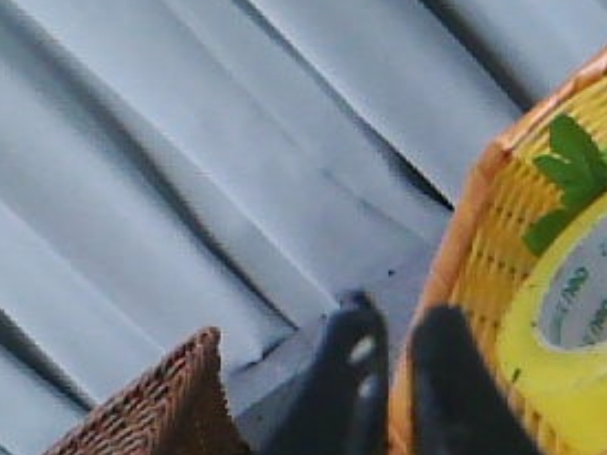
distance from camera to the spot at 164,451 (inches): 23
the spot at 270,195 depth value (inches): 28
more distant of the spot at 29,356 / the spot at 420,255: spot at 29,356
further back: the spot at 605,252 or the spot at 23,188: spot at 23,188
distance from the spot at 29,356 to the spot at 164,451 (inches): 14
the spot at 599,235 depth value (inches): 15
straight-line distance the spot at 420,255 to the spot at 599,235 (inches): 13
